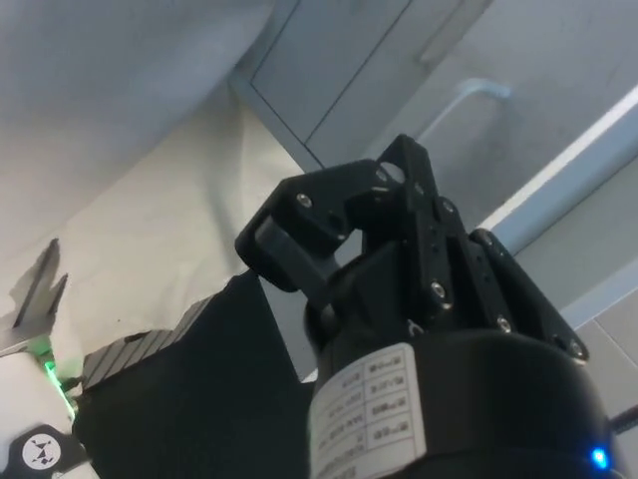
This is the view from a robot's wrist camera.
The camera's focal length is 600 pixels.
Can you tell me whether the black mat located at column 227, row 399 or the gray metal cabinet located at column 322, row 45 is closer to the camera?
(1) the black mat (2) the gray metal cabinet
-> 2
